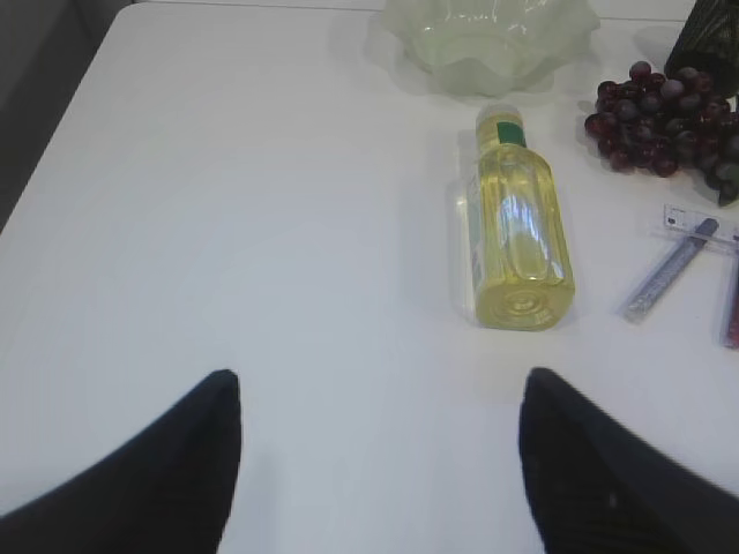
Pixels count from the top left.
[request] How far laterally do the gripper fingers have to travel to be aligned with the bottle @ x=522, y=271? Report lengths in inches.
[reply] Should be 3.7 inches right.
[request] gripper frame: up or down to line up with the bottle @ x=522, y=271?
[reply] Move the gripper down.
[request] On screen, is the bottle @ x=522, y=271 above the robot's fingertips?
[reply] Yes.
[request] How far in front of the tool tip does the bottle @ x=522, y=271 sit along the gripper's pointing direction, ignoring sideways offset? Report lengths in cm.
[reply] About 23.6 centimetres, forward only.
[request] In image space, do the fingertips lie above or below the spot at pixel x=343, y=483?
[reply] In the image, the fingertips are above the spot at pixel x=343, y=483.
